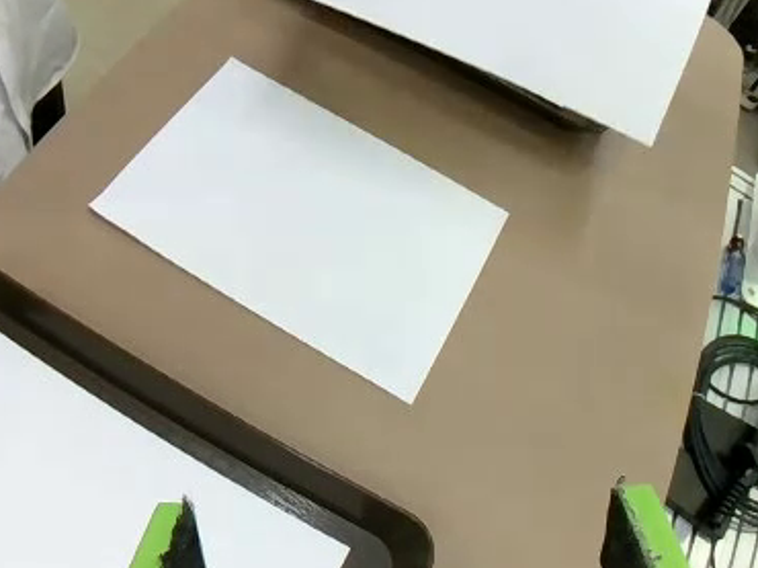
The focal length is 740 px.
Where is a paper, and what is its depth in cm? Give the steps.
Pixel: (312, 222)
Endpoints: (158, 135), (460, 309)
Span in the image = sqrt((460 - 158)**2 + (309 - 135)**2) = 349 px
Actual span ~ 29.3 cm
Depth = focal length * actual span / span in the image = 740 * 29.3 / 349 = 62.1 cm
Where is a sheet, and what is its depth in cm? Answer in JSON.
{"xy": [21, 495], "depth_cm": 44.4}
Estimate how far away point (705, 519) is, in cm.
70.1
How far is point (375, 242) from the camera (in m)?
0.610
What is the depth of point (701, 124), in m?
0.796
